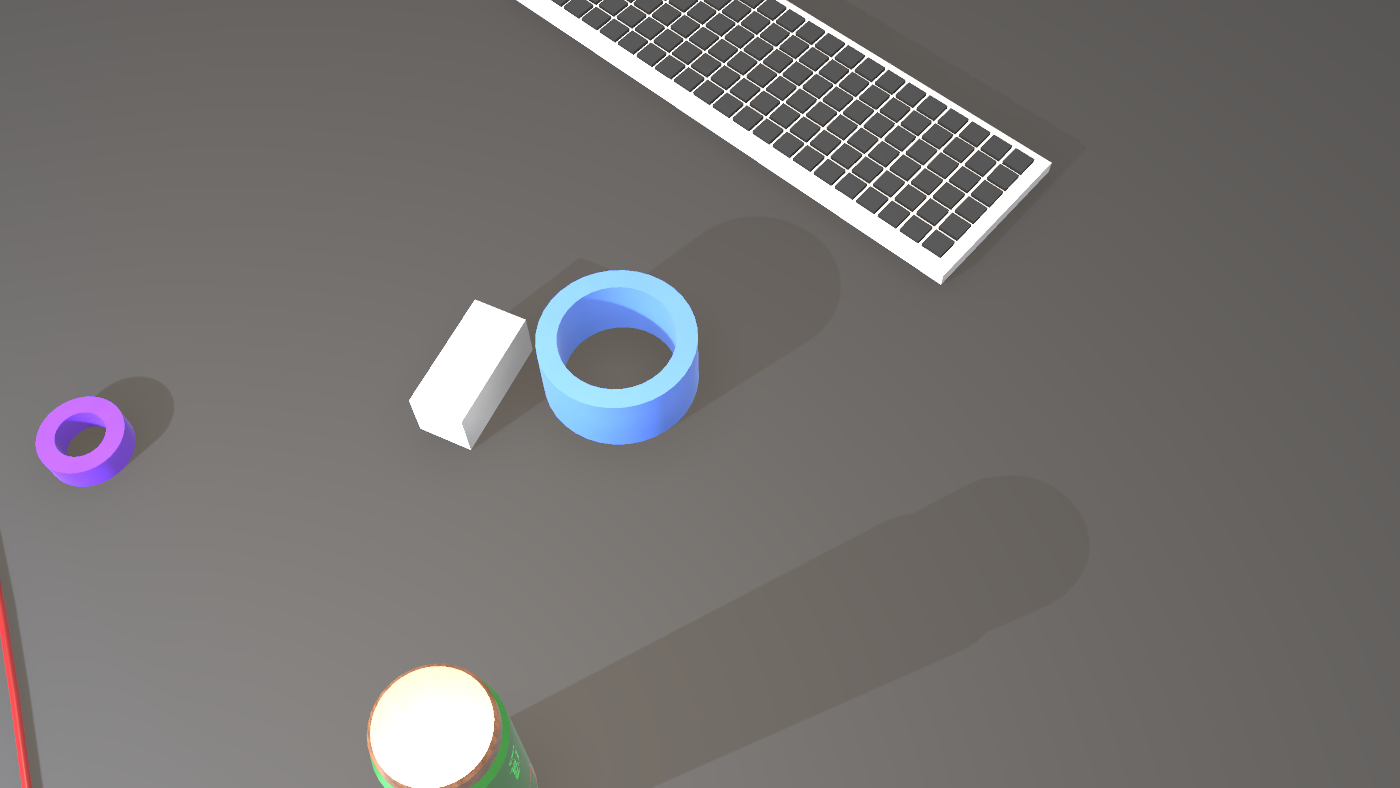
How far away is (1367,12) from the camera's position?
1048 millimetres

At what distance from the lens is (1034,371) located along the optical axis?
0.891m

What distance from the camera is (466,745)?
2.065 feet

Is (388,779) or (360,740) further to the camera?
(360,740)

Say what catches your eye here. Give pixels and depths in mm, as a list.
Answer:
- box (472, 374): 851 mm

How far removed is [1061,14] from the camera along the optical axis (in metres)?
1.051

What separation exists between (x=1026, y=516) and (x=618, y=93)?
1.437 ft

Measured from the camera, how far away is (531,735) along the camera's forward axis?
2.544 ft

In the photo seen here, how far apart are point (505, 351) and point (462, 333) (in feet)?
0.103

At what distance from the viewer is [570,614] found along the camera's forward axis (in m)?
0.811

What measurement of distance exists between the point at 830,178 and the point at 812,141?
0.117ft

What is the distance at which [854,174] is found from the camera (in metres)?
0.957

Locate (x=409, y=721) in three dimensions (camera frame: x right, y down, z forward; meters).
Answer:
(-0.137, 0.154, 0.635)

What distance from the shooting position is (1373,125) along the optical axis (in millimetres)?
992

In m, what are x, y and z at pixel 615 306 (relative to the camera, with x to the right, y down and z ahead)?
(-0.056, -0.058, 0.890)

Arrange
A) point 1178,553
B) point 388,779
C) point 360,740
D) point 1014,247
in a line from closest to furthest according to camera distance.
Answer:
point 388,779, point 360,740, point 1178,553, point 1014,247

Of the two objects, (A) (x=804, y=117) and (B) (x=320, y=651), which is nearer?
(B) (x=320, y=651)

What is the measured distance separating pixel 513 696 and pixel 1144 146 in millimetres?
594
